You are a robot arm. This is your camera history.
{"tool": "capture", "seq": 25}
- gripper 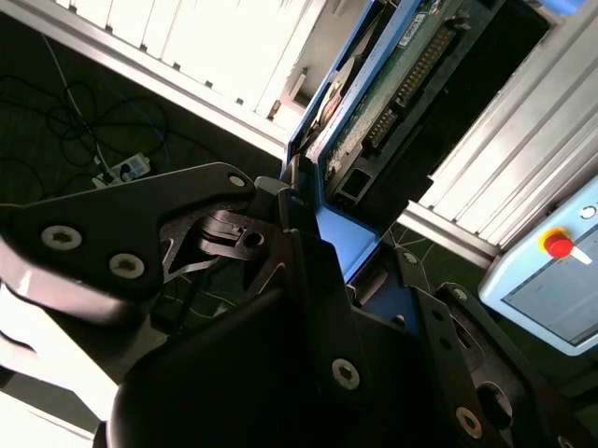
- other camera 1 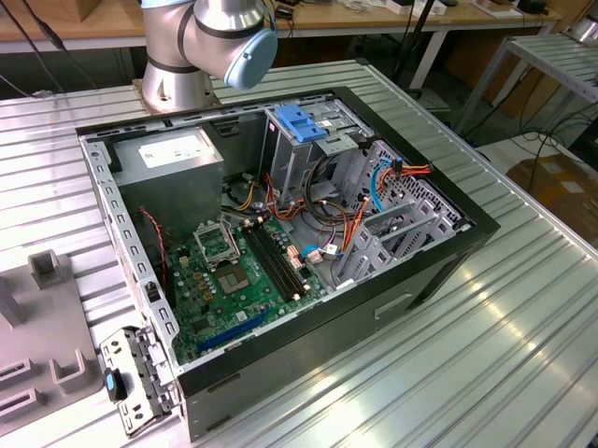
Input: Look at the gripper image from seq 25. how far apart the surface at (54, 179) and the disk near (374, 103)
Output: ~157.6 cm.
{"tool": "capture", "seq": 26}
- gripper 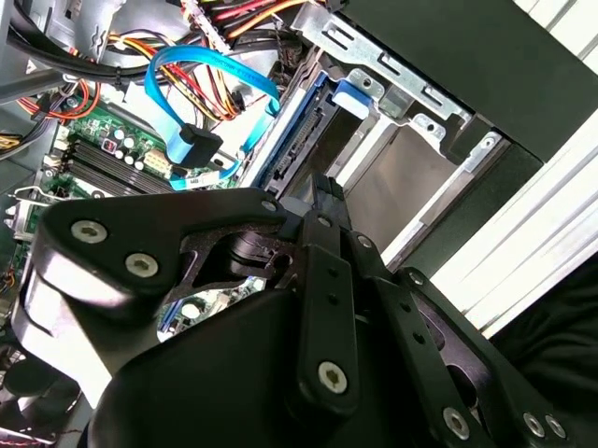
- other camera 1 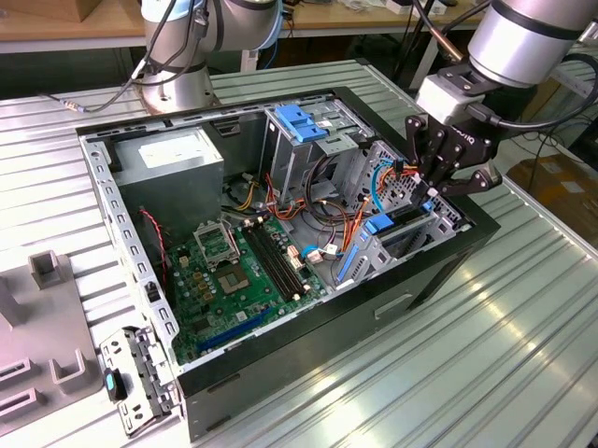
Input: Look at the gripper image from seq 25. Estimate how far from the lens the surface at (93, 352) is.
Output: ~6.4 cm.
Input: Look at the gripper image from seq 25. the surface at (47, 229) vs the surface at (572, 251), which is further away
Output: The surface at (572, 251).
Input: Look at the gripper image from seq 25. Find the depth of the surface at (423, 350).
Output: ~8.5 cm.
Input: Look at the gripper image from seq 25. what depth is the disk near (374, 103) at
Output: ~13.6 cm.
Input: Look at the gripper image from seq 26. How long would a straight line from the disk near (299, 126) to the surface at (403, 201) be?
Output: ~10.4 cm.
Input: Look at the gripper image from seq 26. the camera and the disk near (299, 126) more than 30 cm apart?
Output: No.
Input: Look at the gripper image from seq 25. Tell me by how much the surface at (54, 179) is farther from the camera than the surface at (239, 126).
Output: ~94.1 cm.
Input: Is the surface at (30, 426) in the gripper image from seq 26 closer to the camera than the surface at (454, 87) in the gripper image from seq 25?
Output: No.
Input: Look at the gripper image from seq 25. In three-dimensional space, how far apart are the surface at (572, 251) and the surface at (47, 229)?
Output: ~57.2 cm.
